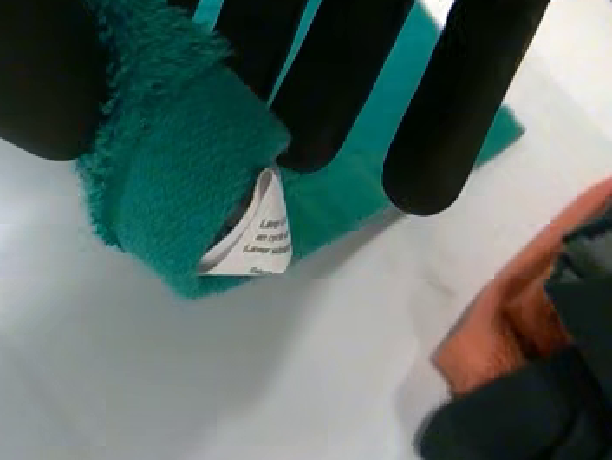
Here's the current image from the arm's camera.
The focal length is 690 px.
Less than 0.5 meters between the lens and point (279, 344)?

Yes.

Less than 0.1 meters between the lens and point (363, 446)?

No.

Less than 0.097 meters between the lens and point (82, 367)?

No.

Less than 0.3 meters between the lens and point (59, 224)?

Yes.

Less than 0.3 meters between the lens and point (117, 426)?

Yes.

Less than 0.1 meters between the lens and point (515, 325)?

No.

